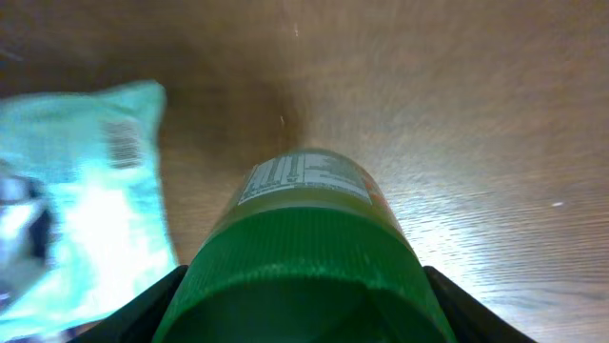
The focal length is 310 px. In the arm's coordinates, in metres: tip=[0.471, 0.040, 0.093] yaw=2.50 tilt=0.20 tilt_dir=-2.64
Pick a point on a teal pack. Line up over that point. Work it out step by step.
Teal pack: at (79, 137)
Where the gripper would land: (289, 190)
Offset right in the image: about -0.090 m
Offset up in the image: about 0.039 m
Image right, in the arm's axes = (cos(yaw), sin(yaw)) = (cos(2.50), sin(2.50)) = (-0.801, 0.598)
Image up, in the arm's axes = (-sin(yaw), cos(yaw)) = (-0.598, -0.801)
Move = offset right * image right + offset up * image up = -0.090 * (-0.801, 0.598) + 0.039 * (-0.598, -0.801) = (0.049, -0.085) m
Goal = tip + move = (0.471, 0.040) + (0.049, -0.085) = (0.520, -0.045) m
Distance to move = sqrt(0.049^2 + (-0.085)^2) = 0.098 m
Lined up already (within 0.02 m)? 0.098 >= 0.02, so no
